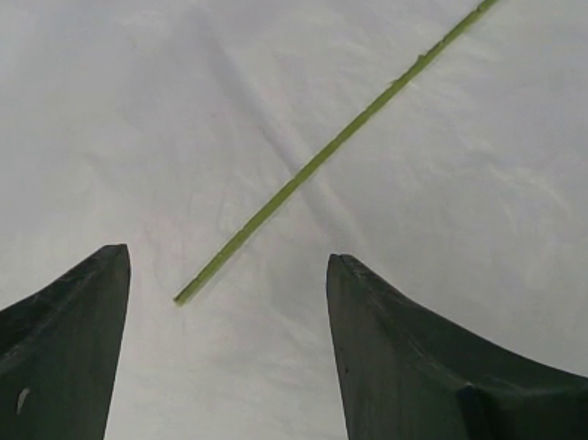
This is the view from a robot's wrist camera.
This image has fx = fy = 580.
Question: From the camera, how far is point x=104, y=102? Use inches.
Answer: Approx. 12.7 in

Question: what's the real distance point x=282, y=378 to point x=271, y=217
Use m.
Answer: Approx. 0.084 m

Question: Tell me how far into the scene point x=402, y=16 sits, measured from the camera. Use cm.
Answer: Approx. 31.5 cm

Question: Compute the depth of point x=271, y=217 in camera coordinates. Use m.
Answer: Approx. 0.311 m

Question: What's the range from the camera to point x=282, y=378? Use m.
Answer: Approx. 0.303 m

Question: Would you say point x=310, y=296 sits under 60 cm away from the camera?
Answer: Yes

